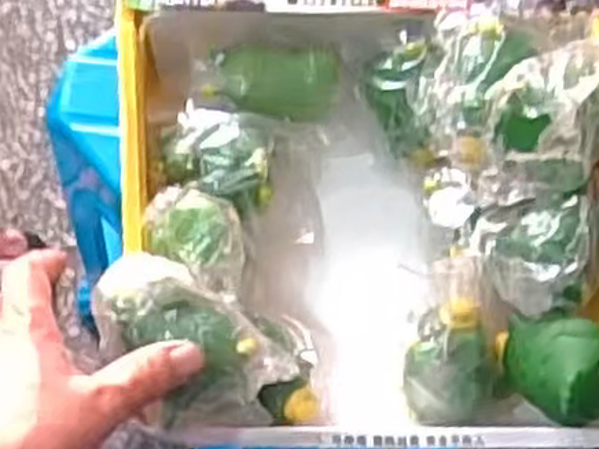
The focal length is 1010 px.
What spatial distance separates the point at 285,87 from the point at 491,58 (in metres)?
0.124

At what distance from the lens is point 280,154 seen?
59.6 cm

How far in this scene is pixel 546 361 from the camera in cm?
49.6

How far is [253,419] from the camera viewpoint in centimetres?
48.8

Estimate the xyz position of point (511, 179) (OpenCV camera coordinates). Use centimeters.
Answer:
(11.0, -2.3, 52.3)

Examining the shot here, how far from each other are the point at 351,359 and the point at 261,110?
0.159m

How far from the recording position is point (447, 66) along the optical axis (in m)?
0.571

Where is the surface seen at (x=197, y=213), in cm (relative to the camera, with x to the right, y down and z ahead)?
(-5.2, -0.5, 52.3)

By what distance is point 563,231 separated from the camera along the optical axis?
0.507 meters

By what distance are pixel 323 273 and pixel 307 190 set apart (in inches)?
2.00

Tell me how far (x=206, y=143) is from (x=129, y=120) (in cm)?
4.4

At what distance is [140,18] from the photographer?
586 millimetres

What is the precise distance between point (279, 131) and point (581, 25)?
18.4cm

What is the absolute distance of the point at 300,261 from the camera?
0.592 metres

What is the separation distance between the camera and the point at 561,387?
0.481 metres

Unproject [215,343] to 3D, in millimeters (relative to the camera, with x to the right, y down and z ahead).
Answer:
(-39, 55, 466)

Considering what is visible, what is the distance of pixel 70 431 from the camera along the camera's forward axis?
0.376m

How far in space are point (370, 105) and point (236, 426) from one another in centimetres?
22.3
